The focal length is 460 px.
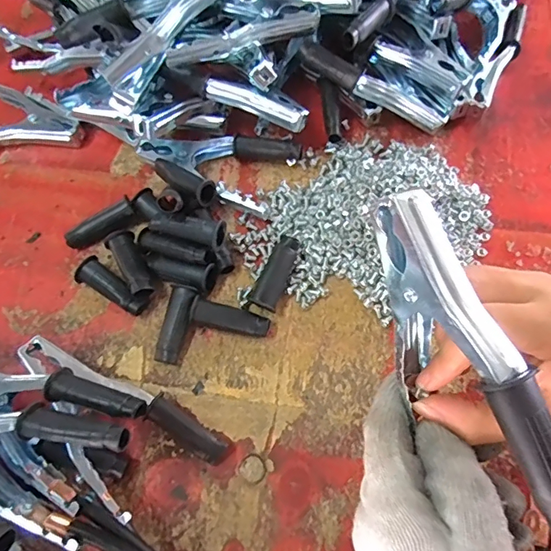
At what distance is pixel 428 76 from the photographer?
421 mm

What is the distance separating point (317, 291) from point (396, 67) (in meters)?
0.232

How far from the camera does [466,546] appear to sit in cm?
18.8

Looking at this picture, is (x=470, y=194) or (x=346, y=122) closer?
(x=470, y=194)

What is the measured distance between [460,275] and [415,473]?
0.092 m

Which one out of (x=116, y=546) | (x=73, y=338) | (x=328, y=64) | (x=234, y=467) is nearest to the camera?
(x=116, y=546)

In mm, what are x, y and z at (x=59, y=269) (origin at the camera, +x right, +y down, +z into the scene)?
(-186, -5, 396)

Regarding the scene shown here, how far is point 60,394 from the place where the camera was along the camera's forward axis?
28.2 cm

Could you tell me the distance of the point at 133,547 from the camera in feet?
0.894

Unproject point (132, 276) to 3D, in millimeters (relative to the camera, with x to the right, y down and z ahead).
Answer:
(-114, 1, 366)

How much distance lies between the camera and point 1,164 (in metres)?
0.447

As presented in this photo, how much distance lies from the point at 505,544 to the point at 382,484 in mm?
52

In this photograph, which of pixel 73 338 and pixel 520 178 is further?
pixel 520 178

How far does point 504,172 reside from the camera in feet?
1.380

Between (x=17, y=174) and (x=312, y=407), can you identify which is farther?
(x=17, y=174)

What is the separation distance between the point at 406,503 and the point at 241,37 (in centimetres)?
36.7

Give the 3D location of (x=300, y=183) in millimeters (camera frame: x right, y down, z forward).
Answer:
(23, -84, 422)

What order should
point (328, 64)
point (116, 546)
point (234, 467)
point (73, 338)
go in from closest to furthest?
point (116, 546) < point (234, 467) < point (73, 338) < point (328, 64)

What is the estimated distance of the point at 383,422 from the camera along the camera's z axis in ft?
0.736

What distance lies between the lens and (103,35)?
340 millimetres

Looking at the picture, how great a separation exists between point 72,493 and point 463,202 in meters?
0.366

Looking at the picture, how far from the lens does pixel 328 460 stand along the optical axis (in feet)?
1.068

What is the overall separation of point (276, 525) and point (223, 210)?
25.3 cm
